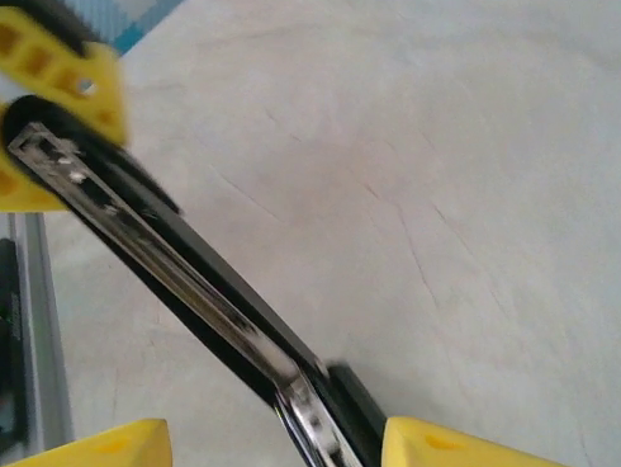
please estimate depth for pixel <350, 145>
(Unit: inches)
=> Depth: 11.9 in.
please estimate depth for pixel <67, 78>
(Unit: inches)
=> Depth: 6.4 in.
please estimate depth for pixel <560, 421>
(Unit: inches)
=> Depth: 7.4 in.
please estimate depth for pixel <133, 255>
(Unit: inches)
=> Depth: 6.8 in.
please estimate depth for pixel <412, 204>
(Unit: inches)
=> Depth: 10.3 in.
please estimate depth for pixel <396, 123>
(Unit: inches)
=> Depth: 11.6 in.
